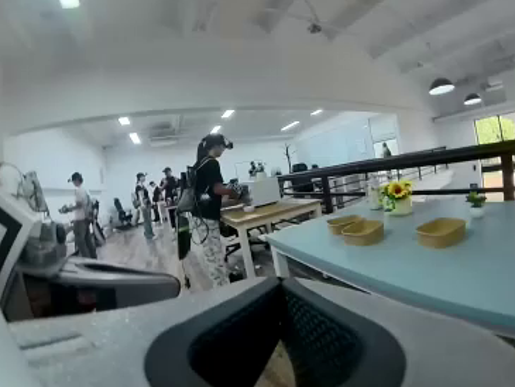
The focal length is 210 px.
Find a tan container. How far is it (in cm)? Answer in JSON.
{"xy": [359, 235], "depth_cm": 70.9}
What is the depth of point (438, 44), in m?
3.650
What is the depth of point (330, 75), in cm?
399.0
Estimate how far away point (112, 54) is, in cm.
233.1
